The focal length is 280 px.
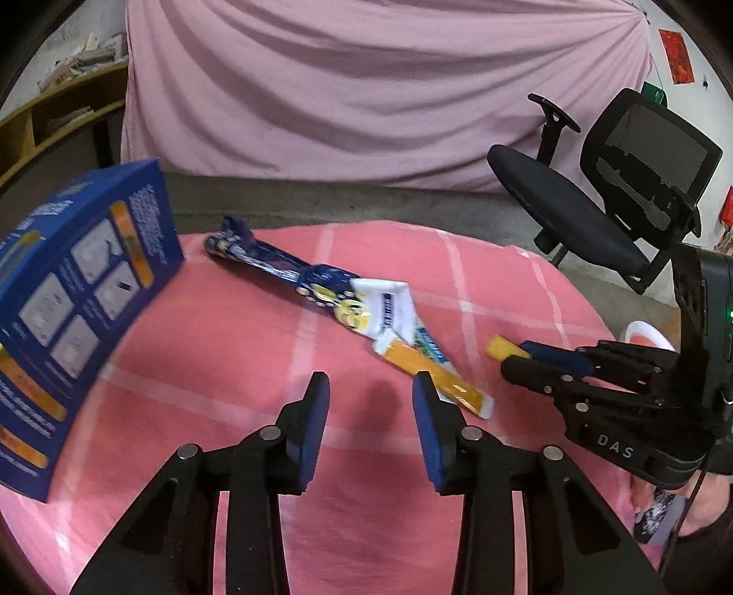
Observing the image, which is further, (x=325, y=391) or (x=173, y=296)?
(x=173, y=296)

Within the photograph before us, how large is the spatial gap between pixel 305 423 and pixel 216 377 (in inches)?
2.52

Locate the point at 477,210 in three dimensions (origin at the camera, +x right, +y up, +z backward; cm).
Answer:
(43.8, 39.8, -102.0)

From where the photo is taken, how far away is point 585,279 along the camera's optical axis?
1238mm

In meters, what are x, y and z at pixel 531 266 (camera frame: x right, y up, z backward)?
(0.169, 0.045, -0.252)

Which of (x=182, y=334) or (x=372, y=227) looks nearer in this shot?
(x=182, y=334)

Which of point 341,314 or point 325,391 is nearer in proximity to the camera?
point 325,391

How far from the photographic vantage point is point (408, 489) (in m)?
0.100

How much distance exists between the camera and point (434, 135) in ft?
2.421

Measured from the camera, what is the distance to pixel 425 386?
0.103 m

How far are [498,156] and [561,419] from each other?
27.02 inches

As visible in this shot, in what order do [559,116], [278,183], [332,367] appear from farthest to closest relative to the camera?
[278,183]
[559,116]
[332,367]

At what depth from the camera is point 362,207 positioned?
3.352ft

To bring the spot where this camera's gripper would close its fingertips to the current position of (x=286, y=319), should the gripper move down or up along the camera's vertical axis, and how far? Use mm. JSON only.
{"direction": "up", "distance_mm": 29}

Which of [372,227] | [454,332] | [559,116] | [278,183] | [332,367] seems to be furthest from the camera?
[278,183]

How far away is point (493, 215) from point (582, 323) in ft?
3.150

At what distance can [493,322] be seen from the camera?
0.187 m

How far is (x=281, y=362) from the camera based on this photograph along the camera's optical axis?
0.131 meters

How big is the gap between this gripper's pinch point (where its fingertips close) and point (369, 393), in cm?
0.6

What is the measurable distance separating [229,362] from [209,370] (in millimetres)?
11

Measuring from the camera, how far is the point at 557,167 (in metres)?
0.767

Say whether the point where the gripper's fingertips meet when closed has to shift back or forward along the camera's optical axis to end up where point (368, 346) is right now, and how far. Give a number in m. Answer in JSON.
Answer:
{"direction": "forward", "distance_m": 0.020}

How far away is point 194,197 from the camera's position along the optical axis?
903 mm

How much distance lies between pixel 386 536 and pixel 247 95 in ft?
3.098

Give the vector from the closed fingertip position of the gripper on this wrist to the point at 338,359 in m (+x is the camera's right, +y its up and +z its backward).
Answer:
(-0.015, 0.009, -0.010)

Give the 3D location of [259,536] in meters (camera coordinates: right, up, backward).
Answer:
(-0.021, -0.043, -0.037)

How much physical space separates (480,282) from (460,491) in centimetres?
18.2
